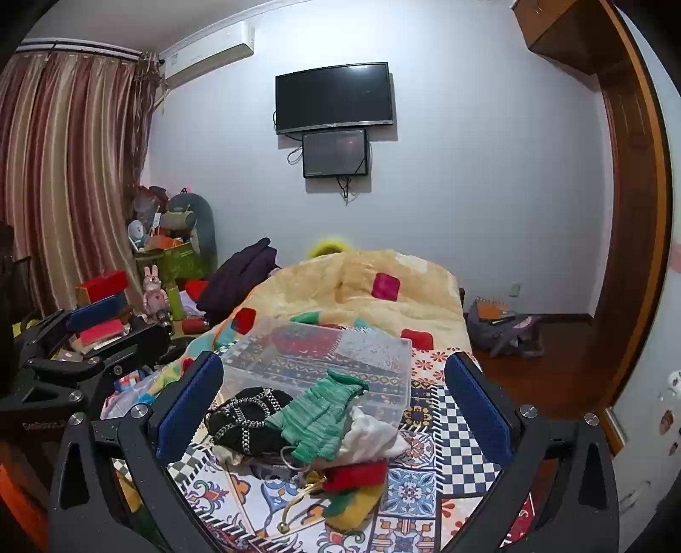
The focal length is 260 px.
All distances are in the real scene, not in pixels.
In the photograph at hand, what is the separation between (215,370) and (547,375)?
1.621 m

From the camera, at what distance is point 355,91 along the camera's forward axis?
1266 mm

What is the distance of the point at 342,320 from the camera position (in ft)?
2.201

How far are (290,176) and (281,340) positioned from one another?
1.395 metres

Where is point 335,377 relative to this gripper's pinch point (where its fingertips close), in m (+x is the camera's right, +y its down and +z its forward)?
(0.002, 0.073, 0.162)

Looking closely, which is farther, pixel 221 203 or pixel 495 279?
pixel 221 203

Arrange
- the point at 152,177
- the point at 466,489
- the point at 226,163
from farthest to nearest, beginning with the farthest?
the point at 152,177 → the point at 226,163 → the point at 466,489

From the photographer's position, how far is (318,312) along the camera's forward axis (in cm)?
73.0

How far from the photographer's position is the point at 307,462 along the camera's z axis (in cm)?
20.6

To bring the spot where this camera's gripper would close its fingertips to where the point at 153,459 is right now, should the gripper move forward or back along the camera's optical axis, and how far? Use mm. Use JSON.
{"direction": "back", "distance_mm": 83}

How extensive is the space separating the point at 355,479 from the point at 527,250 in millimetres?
1816

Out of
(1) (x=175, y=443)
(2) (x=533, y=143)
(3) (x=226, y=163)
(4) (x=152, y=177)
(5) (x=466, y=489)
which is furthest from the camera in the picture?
(4) (x=152, y=177)

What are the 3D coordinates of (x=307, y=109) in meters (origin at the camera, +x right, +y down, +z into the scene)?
(-0.156, -1.062, 1.365)

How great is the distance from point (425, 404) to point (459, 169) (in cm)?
147.4

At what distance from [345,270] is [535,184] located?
4.781ft

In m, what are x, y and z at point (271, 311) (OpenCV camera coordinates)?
(-0.195, 0.093, 0.823)

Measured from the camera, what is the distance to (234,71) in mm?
1399

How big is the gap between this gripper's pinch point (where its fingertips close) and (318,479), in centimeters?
19.3

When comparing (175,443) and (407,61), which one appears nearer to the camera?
(175,443)

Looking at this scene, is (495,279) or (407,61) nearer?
(407,61)

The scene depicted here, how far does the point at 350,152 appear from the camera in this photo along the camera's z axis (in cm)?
141.2

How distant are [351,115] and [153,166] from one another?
177.6 cm

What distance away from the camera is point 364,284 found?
2.767 feet

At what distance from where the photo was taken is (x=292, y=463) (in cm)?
23.3

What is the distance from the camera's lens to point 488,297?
1.589 meters

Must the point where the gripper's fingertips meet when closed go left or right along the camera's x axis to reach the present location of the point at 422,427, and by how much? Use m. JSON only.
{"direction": "right", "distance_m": 0.124}

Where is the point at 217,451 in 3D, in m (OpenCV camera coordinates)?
(-0.134, 0.197, 0.238)
